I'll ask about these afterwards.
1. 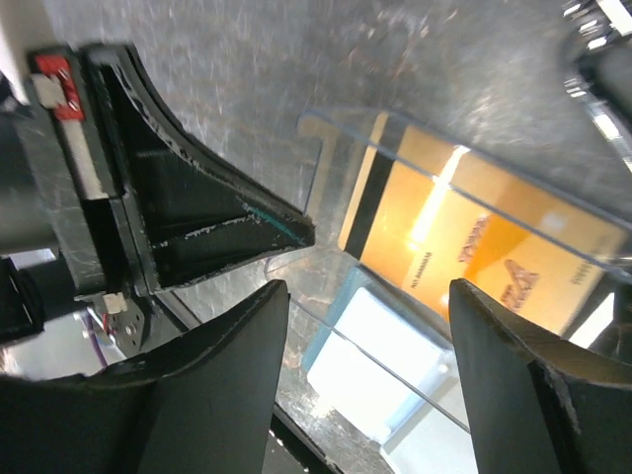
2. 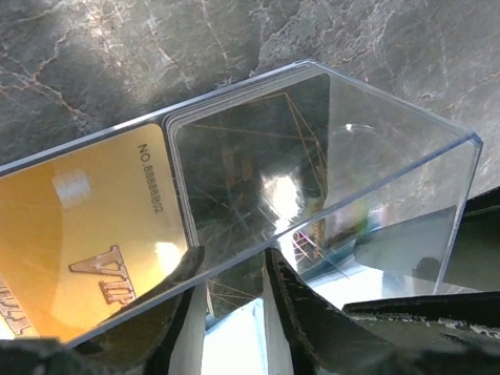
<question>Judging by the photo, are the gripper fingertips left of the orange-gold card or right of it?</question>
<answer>Right.</answer>
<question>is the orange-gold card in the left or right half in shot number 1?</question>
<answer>Right.</answer>
